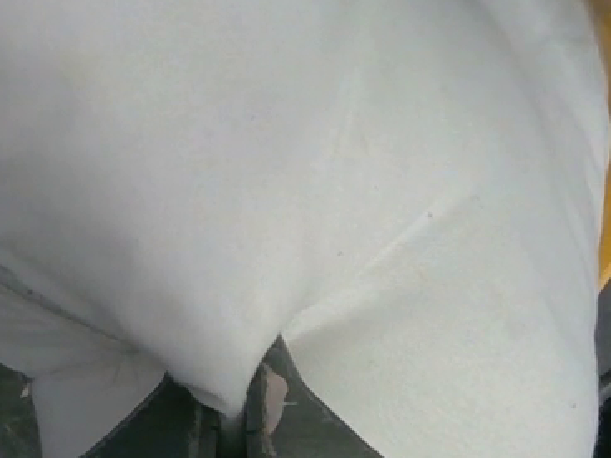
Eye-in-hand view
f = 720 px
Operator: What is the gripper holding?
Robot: soft white fabric
Operator: What is the depth value of the spot at pixel <467, 249> (metres)? Just the number.
Robot: 0.178
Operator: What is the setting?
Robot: The setting is unclear because a white, fabric-like item fills most of the view.
Operator: What's the camera depth reading for the pillow at <193, 140> (metres)? Just the number.
Robot: 0.128
Operator: How far into the scene is the spot at pixel <161, 329>, counting from the camera (metres)? Just the number.
Robot: 0.116
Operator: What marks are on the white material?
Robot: a few tiny dark specks
